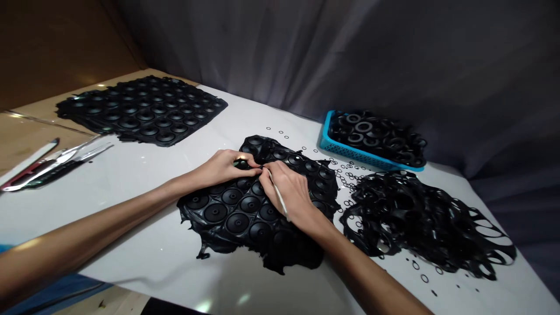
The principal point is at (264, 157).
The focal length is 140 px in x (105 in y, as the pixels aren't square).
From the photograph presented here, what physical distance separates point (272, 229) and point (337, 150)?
306mm

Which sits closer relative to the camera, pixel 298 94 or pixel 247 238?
pixel 247 238

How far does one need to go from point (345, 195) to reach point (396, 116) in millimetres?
326

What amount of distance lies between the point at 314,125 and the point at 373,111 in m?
0.165

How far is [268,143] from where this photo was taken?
0.333 meters

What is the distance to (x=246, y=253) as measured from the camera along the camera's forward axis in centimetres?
21.0

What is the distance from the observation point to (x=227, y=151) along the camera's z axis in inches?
9.34

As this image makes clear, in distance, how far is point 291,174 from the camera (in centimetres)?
22.4

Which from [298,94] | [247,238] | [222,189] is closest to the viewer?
[247,238]

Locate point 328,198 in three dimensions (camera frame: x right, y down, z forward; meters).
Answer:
(0.129, 0.108, 0.273)

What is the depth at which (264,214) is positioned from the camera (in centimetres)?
24.9

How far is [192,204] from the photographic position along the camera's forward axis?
23.9cm

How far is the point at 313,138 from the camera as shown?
0.423 m

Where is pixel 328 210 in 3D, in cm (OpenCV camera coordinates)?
(12.0, 13.2, 25.7)

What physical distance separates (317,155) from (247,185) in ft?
0.754

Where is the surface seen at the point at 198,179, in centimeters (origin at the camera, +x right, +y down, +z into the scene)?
(-9.9, 4.3, 20.5)

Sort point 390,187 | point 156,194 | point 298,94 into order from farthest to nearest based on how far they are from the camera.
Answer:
point 298,94 > point 390,187 > point 156,194

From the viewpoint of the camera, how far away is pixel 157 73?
1.452 feet

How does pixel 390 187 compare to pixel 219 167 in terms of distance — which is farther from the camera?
pixel 390 187

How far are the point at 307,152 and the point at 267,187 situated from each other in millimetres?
203

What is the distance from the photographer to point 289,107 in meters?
0.472

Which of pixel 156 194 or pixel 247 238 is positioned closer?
pixel 156 194

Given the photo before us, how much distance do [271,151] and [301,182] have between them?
0.487ft
